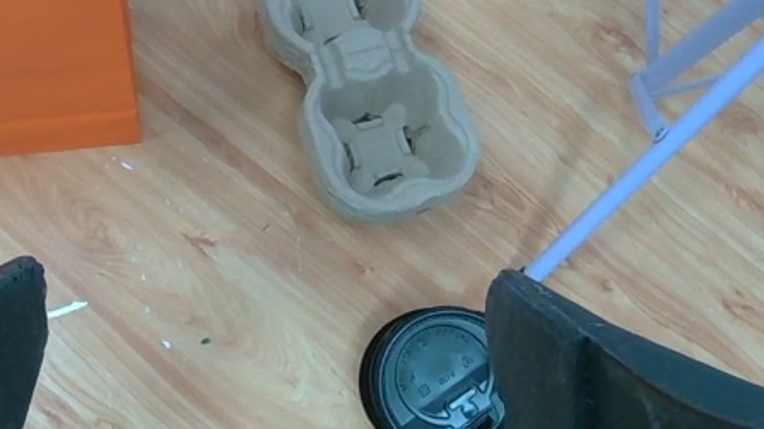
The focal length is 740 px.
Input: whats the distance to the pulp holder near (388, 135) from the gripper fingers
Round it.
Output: The pulp holder is 0.37 m away.
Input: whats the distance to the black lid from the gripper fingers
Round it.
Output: The black lid is 0.32 m away.
